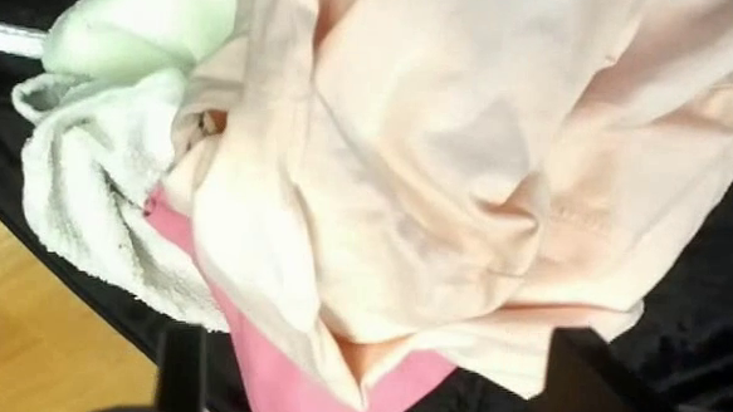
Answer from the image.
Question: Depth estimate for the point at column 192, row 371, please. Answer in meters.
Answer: 0.143 m

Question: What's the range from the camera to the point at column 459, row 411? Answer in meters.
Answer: 0.549 m

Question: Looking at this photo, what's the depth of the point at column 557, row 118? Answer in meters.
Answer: 0.301 m

